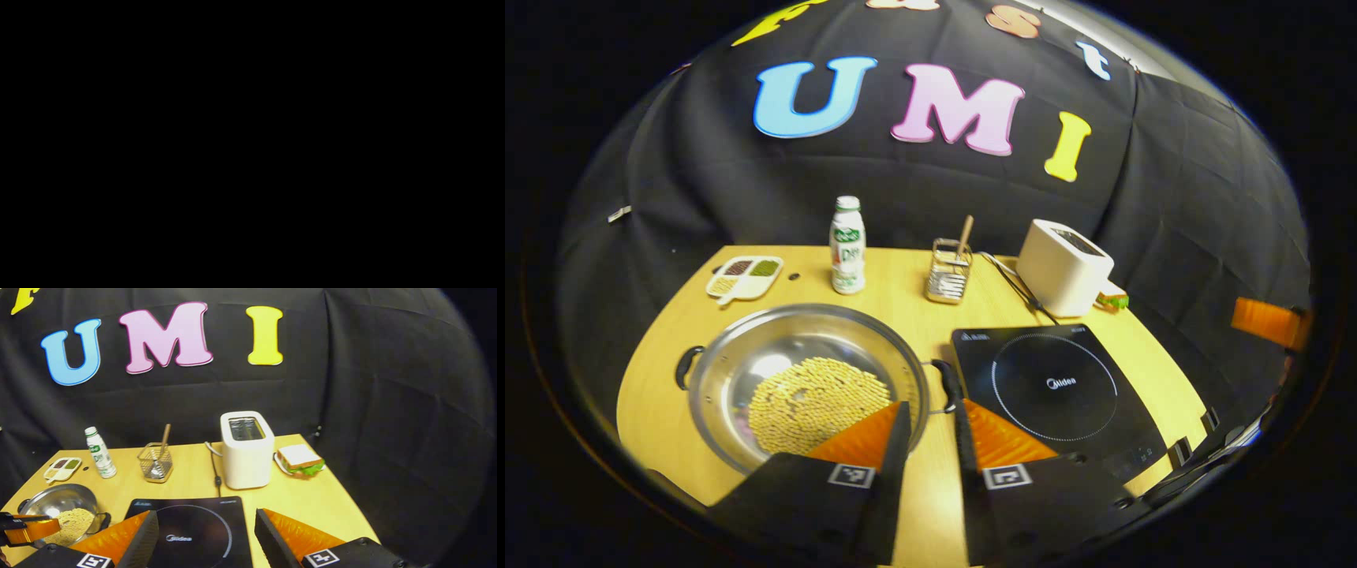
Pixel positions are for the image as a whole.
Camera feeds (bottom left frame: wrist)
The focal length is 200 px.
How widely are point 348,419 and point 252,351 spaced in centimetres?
60.5

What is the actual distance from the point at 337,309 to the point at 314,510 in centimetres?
101.2

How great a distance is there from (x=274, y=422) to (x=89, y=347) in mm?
958

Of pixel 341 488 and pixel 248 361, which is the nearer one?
pixel 341 488

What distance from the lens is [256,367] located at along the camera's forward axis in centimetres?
83.4

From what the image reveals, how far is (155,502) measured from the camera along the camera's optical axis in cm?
40.5

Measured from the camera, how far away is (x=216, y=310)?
0.668 meters

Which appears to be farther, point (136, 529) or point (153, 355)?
point (153, 355)

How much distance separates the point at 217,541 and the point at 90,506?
345 mm

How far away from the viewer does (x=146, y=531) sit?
0.321 feet

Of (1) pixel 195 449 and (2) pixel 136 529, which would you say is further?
(1) pixel 195 449

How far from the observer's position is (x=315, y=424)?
1074mm

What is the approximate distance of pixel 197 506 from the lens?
406 mm

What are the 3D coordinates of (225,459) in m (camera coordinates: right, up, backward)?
(-0.056, -0.094, -0.503)

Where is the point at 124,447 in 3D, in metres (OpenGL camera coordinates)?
(-0.588, -0.107, -0.796)

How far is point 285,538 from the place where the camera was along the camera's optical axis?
0.320 feet

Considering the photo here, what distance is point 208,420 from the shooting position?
34.80 inches

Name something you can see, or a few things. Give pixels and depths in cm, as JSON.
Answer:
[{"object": "cooktop", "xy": [194, 550], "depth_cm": 29.0}, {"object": "pot", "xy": [64, 511], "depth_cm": 31.4}]
